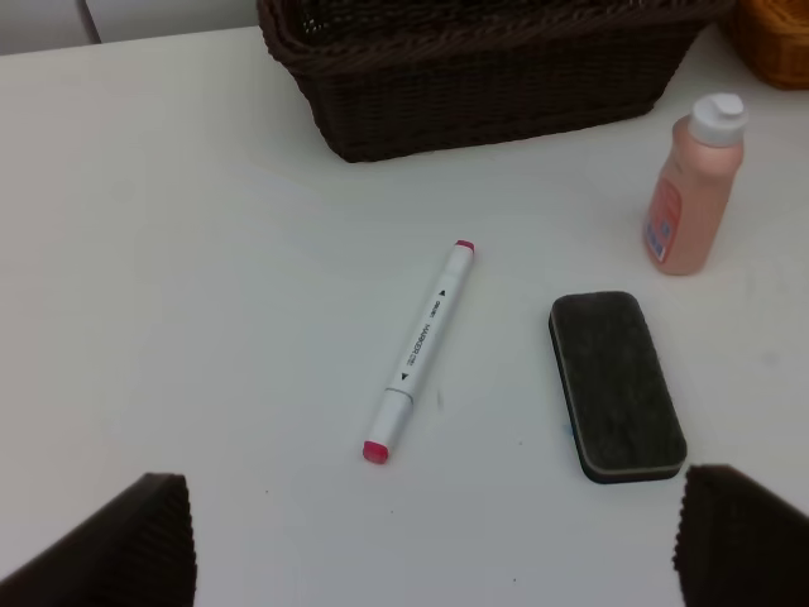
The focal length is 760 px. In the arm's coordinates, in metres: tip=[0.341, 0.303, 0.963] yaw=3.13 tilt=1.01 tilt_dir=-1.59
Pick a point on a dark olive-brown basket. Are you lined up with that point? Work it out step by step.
Dark olive-brown basket: pixel (480, 76)
Going straight down, the gripper lands: below the picture
Error right in the picture ≈ 0.048 m
Error up in the picture ≈ 0.364 m
Picture right, in the arm's axes = (cos(yaw), sin(yaw)) = (cos(3.13), sin(3.13)) = (-1.000, 0.012)
Picture up, in the arm's axes = (-sin(yaw), cos(yaw)) = (-0.012, -1.000)
Move = error right × picture right + error up × picture up = 0.048 × (-1.000, 0.012) + 0.364 × (-0.012, -1.000) = (-0.052, -0.363) m
Goal = tip + move = (0.341, 0.303) + (-0.052, -0.363) = (0.289, -0.060) m
Length of the move = √((-0.052)² + (-0.363)²) = 0.367 m
Lined up (within 0.02 m)? 0.367 ≥ 0.02, so no
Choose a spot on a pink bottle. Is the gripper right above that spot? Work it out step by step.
Pink bottle: pixel (689, 190)
Going straight down, the gripper lands: below the picture
Error right in the picture ≈ 0.157 m
Error up in the picture ≈ 0.254 m
Picture right, in the arm's axes = (cos(yaw), sin(yaw)) = (cos(3.13), sin(3.13)) = (-1.000, 0.012)
Picture up, in the arm's axes = (-sin(yaw), cos(yaw)) = (-0.012, -1.000)
Move = error right × picture right + error up × picture up = 0.157 × (-1.000, 0.012) + 0.254 × (-0.012, -1.000) = (-0.160, -0.252) m
Goal = tip + move = (0.341, 0.303) + (-0.160, -0.252) = (0.181, 0.051) m
Length of the move = √((-0.160)² + (-0.252)²) = 0.299 m
Lined up (within 0.02 m)? 0.299 ≥ 0.02, so no
